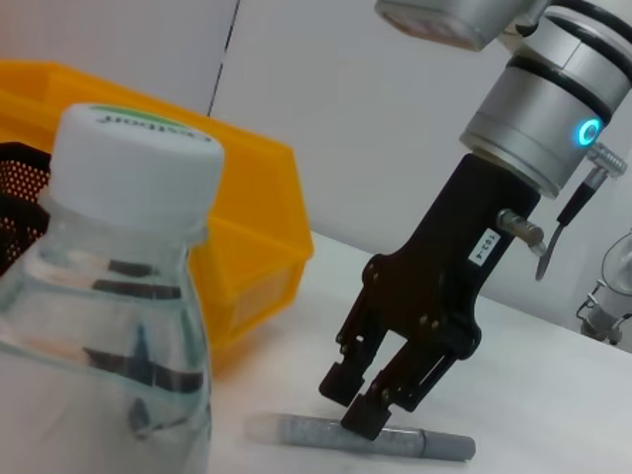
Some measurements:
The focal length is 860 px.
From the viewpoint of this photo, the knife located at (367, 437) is 44 cm away.
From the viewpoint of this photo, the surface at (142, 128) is 15 cm away.
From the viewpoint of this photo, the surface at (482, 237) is 41 cm away.
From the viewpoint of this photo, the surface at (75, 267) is 16 cm away.
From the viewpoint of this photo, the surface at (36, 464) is 16 cm away.
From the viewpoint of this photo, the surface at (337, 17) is 82 cm away.
